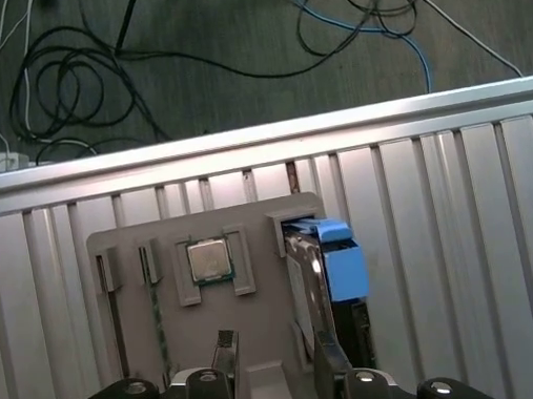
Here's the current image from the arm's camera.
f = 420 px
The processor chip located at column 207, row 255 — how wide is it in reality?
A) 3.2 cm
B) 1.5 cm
A) 3.2 cm

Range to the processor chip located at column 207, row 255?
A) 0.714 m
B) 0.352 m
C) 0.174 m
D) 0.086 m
B) 0.352 m

